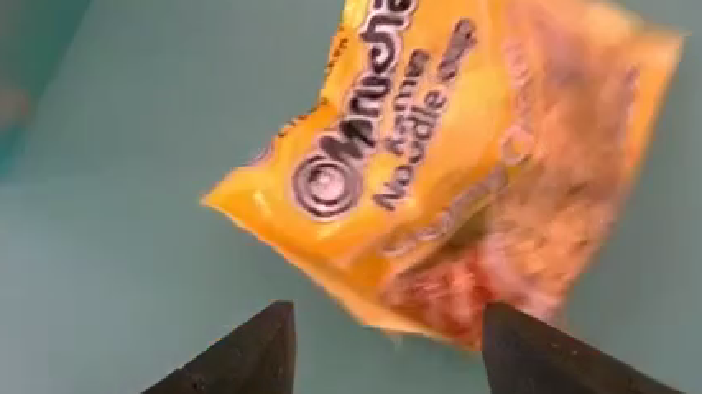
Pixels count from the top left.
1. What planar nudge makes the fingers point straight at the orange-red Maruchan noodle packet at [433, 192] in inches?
0.5 to the right, 0.7 up
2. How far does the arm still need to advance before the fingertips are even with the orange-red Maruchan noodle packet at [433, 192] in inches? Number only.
1.5
